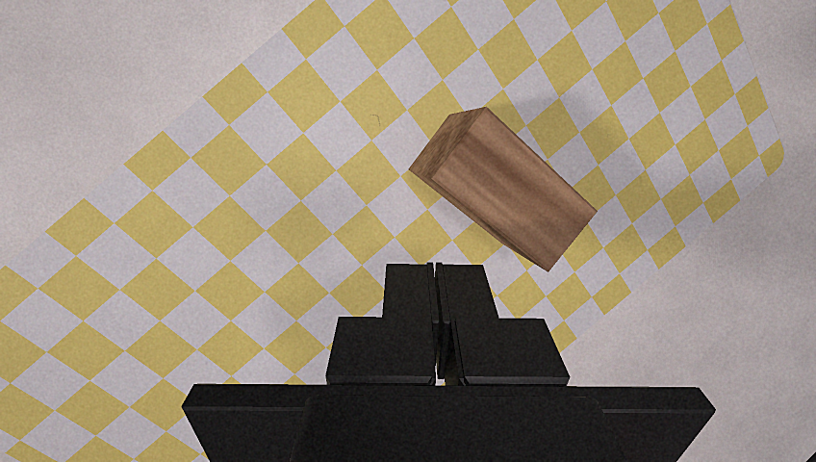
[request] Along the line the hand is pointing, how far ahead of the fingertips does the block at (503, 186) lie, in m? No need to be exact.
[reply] 0.03 metres.
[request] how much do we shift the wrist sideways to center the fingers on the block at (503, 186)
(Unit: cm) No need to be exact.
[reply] Right: 3 centimetres.
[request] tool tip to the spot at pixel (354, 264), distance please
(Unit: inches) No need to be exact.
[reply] 3 inches.
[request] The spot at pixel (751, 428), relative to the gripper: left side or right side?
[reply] Right.
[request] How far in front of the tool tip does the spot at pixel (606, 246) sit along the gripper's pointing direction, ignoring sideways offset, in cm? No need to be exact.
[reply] 8 centimetres.
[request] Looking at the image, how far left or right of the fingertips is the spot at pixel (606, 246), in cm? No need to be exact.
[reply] Right: 11 centimetres.
